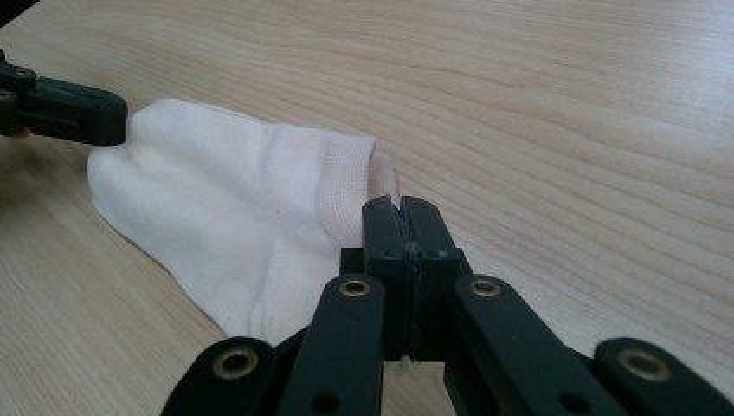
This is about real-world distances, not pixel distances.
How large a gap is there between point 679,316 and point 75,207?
27.3cm

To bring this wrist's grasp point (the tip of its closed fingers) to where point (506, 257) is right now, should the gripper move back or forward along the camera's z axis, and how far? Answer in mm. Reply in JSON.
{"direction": "forward", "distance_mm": 24}

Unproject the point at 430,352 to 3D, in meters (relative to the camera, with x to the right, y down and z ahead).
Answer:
(0.013, 0.031, 0.079)

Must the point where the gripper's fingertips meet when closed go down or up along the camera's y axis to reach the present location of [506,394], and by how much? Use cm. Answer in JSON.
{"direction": "down", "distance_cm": 1.9}

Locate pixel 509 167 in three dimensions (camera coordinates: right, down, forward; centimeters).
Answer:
(5.9, -1.7, 15.5)

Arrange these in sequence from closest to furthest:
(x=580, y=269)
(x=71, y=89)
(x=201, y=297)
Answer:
(x=580, y=269) → (x=201, y=297) → (x=71, y=89)

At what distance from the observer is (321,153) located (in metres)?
0.150

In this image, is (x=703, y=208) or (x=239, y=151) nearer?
(x=703, y=208)

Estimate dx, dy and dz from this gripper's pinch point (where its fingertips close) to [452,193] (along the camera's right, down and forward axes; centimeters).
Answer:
(2.7, -1.2, 4.3)

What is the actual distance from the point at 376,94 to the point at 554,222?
10.7 cm

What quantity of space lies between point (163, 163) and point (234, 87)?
0.070 meters

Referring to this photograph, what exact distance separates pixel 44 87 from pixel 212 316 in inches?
5.92

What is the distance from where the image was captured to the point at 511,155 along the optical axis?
0.517 feet

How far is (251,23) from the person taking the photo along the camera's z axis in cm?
26.0

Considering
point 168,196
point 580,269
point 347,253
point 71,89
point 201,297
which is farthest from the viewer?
point 71,89

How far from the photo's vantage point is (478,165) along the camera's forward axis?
0.159 metres

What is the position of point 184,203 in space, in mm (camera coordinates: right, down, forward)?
(-82, -2, 170)

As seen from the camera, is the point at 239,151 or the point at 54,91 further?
the point at 54,91

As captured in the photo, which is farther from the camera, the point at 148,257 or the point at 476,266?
the point at 148,257

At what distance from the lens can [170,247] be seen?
6.63 inches

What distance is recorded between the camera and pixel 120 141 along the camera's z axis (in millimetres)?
202

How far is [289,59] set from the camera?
0.228 m

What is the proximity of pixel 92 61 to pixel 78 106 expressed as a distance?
0.443 feet

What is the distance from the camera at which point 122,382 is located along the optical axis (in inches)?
5.71

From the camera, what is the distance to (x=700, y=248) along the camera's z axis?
123 millimetres

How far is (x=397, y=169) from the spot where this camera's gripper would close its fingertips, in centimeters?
6.0

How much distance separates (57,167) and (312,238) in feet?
0.629
